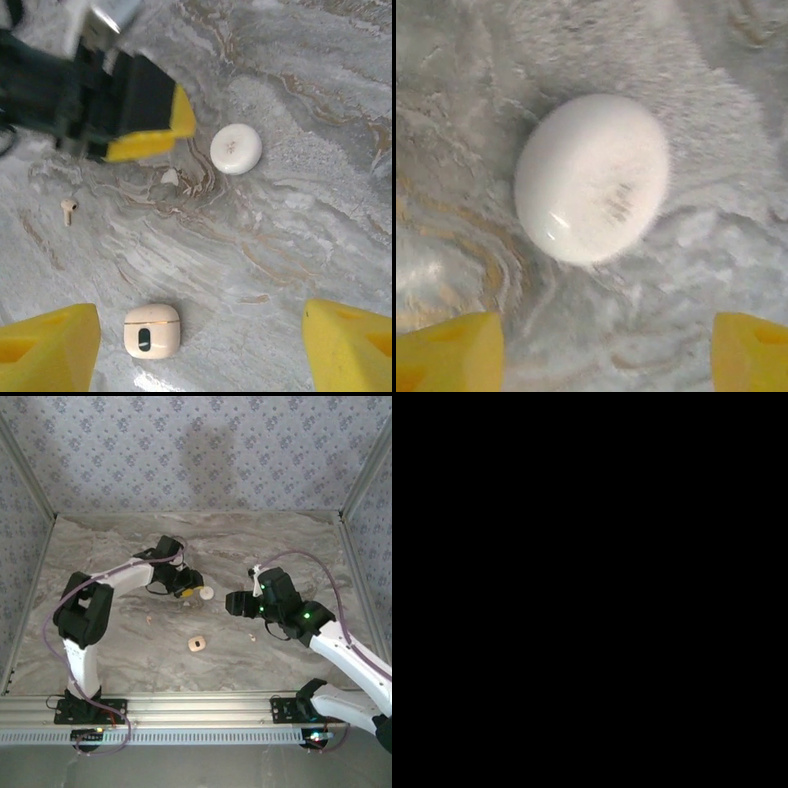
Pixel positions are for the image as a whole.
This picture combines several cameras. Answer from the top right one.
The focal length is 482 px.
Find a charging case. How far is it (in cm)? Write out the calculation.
Position in the image: (592, 176)
Endpoints: (530, 240), (653, 117)
Size in pixels = sqrt((653 - 530)^2 + (240 - 117)^2) = 174 px
Real size: about 5.0 cm
Depth = focal length * real size / size in pixels = 482 * 5.0 / 174 = 13.9 cm
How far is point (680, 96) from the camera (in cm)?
17.5
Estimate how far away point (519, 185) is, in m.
0.131
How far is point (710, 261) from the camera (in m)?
0.226
